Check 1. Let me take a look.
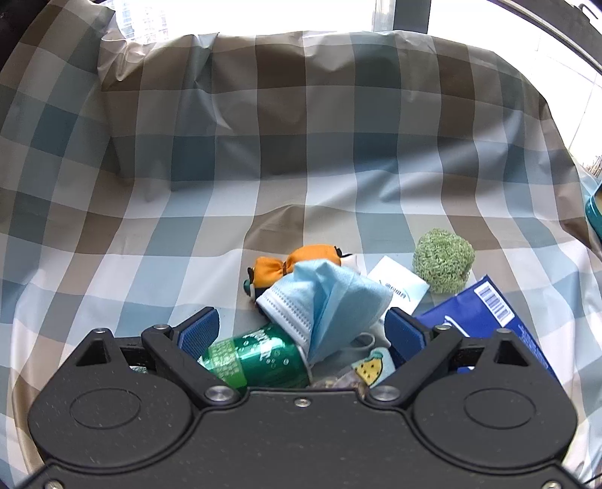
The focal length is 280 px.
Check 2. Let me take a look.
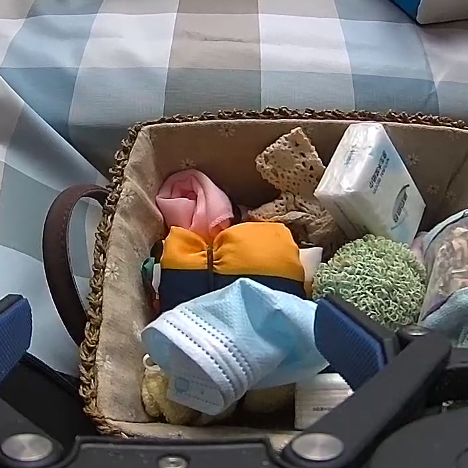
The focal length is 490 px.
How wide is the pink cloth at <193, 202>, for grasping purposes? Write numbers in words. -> Thirty-nine millimetres
